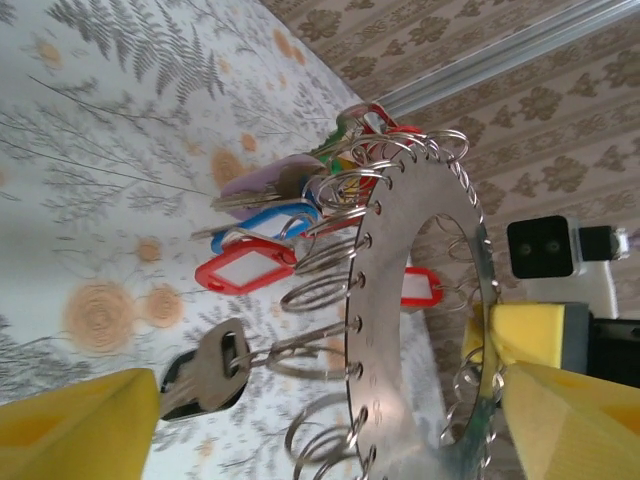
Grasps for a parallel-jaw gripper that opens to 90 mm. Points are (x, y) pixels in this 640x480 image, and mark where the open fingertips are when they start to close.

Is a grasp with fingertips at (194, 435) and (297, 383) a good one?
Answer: No

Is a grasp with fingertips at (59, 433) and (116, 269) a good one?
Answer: No

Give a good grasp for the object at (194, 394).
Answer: [[89, 373], [229, 418]]

